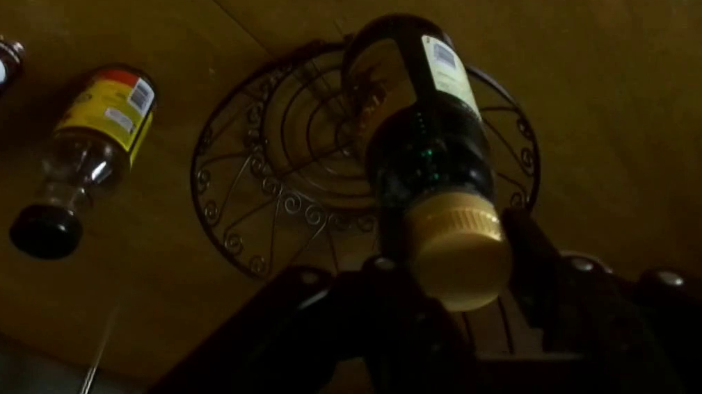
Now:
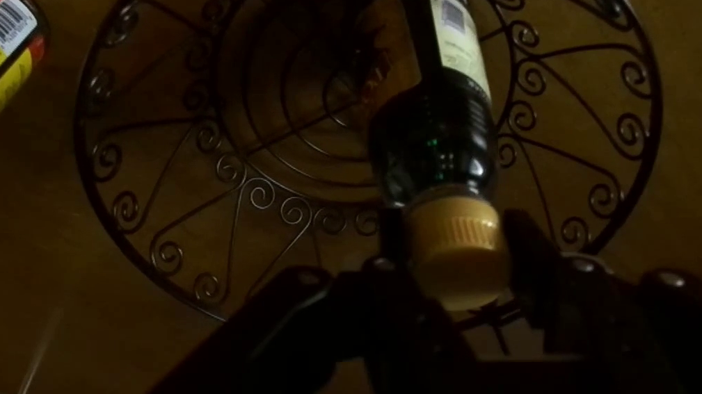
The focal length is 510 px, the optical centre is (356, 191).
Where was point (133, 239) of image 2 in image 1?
[214, 230]
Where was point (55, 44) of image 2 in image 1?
[160, 105]
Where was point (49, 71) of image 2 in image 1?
[153, 122]
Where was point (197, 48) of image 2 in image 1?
[253, 107]
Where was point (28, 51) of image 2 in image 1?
[150, 113]
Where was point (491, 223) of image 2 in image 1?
moved
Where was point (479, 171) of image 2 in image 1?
moved
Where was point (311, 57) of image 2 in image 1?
[327, 111]
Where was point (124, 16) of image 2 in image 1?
[227, 101]
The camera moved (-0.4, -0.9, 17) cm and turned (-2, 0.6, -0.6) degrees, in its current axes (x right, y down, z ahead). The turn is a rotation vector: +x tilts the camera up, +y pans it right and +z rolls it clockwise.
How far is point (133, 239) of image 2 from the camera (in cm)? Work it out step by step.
Match in image 1: (214, 230)
Lens distortion: small
Without the rotation = (214, 230) rotated by (2, -0.6, 0.6) degrees = (208, 211)
Shift in x = 208 - 133 = 75 px
Pixels from centre = 208 - 356 = -148 px
Depth = (focal length * move right - pixels from centre * move ahead) / shift = (510 * (-0.4) - (-148) * 17) / 75 = (-204 - (-2516)) / 75 = 2312 / 75 = 30.8 cm
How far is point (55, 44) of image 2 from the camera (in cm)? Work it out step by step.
Match in image 1: (160, 105)
Lens distortion: small
Without the rotation = (160, 105) rotated by (2, -0.6, 0.6) degrees = (154, 84)
Shift in x = 154 - 55 = 99 px
Pixels from centre = 154 - 356 = -202 px
Depth = (focal length * move right - pixels from centre * move ahead) / shift = (510 * (-0.4) - (-202) * 17) / 99 = (-204 - (-3434)) / 99 = 3230 / 99 = 32.6 cm
